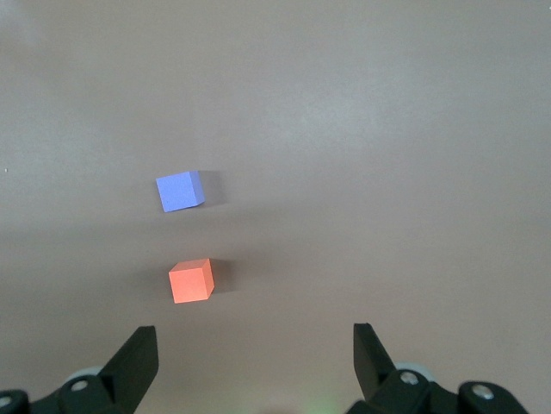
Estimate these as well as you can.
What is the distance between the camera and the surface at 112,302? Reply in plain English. Somewhere near 68.2 cm.
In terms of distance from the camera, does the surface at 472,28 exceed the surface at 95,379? Yes.
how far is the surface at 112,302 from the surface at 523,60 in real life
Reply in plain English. roughly 90.4 cm
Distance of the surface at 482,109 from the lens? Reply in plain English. 59.9 cm.
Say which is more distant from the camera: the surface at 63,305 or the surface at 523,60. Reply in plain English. The farther one is the surface at 63,305.
